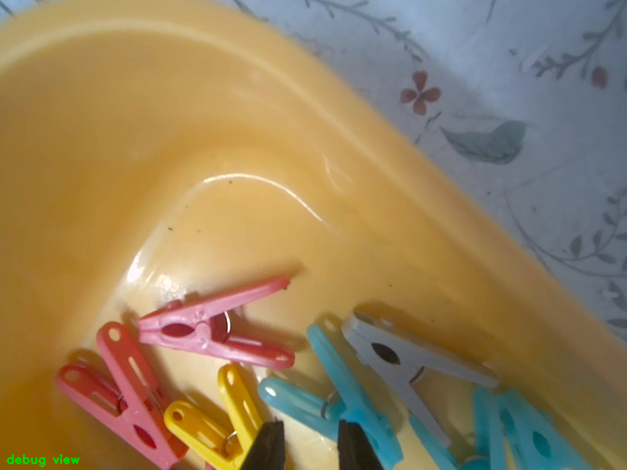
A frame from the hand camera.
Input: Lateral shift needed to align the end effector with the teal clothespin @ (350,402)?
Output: Right by 14 mm.
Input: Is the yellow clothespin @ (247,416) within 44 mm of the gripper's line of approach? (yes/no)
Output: Yes.
